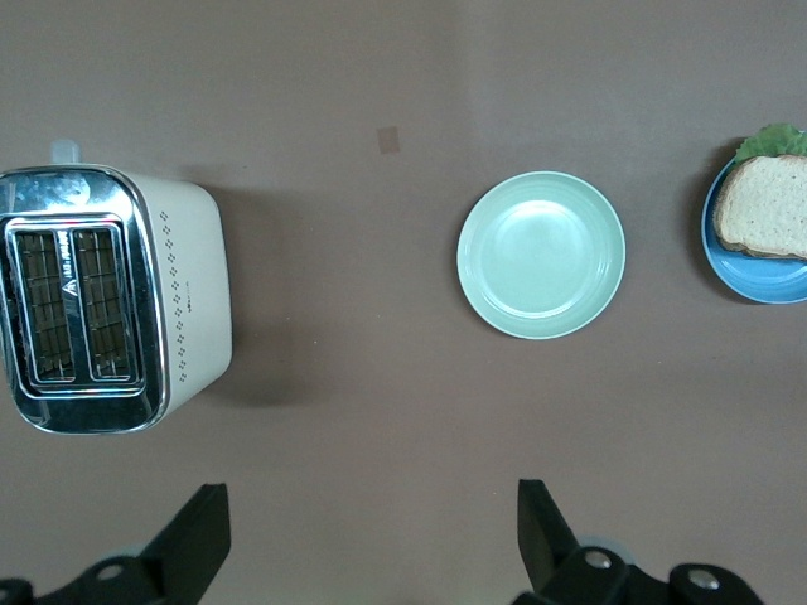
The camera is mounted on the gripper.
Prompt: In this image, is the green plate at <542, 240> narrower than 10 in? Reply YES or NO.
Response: YES

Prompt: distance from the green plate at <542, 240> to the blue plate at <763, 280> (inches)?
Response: About 10.7 in

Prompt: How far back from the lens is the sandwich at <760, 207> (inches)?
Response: About 21.8 in

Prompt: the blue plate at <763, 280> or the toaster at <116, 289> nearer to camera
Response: The toaster

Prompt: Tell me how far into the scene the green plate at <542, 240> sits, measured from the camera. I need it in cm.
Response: About 59.6 cm

